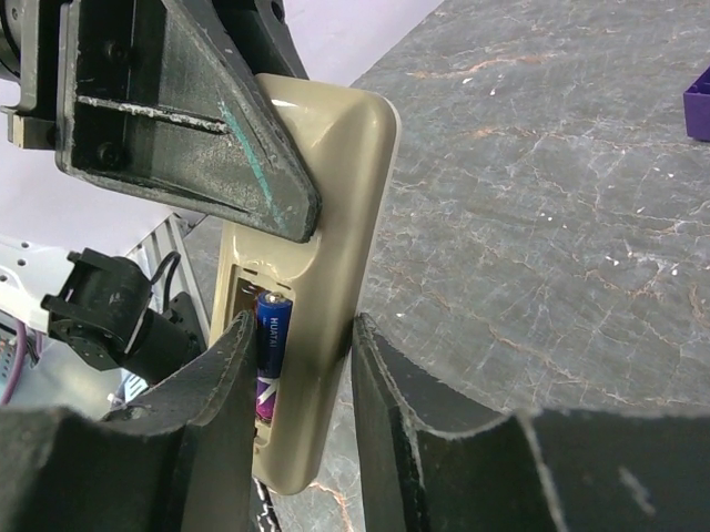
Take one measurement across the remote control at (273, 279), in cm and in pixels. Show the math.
Physical span ≈ 4.4 cm
Endpoints: (219, 267), (357, 300)
Span in pixels = sqrt((357 - 219)^2 + (300 - 267)^2) = 142 px
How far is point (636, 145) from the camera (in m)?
0.346
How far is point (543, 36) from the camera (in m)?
0.481
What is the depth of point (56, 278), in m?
0.397
